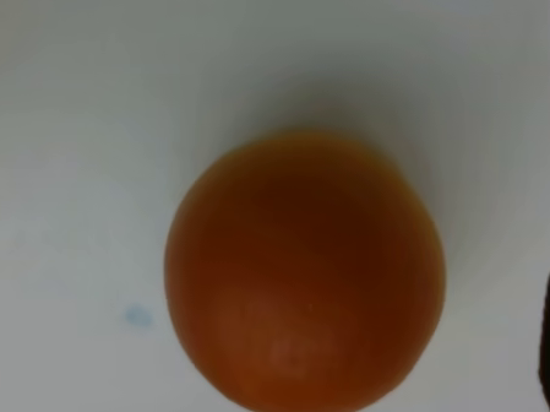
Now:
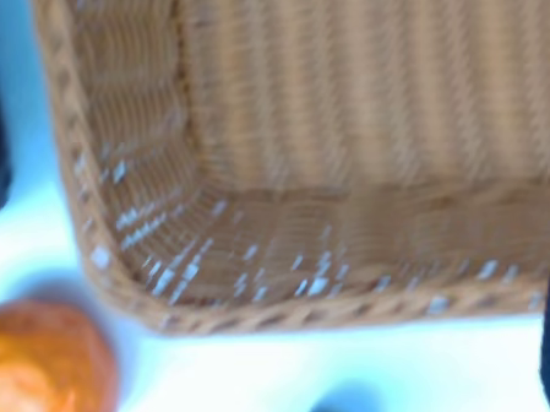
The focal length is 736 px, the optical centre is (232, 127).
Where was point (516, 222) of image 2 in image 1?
out of view
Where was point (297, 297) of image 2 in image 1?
out of view
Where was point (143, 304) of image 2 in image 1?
out of view
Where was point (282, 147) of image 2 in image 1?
out of view
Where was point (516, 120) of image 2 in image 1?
out of view
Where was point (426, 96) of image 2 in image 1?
out of view
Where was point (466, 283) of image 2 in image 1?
out of view
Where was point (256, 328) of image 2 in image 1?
out of view
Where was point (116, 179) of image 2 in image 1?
out of view
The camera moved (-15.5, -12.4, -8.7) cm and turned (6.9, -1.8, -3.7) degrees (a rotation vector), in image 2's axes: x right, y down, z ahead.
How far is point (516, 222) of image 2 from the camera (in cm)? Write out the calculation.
In image 1: out of view, so can't triangulate
Depth by eye ≈ 26.8 cm
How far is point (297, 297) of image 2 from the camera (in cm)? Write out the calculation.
In image 1: out of view, so can't triangulate
Depth by eye ≈ 24.4 cm
